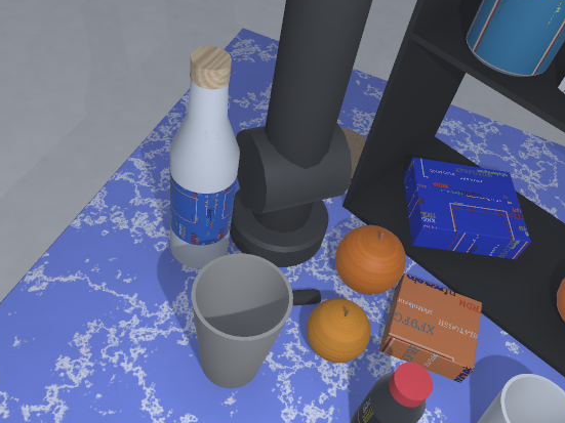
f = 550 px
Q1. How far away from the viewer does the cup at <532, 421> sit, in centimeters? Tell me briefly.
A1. 47.0 cm or so.

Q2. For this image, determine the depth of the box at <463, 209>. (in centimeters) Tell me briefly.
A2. It's about 61.9 cm away.

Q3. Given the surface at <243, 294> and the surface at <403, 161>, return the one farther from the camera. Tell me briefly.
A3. It's the surface at <403, 161>.

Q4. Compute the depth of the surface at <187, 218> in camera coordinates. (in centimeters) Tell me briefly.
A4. About 50.4 cm.

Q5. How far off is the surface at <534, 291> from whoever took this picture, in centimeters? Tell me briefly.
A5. It's about 60.3 cm away.

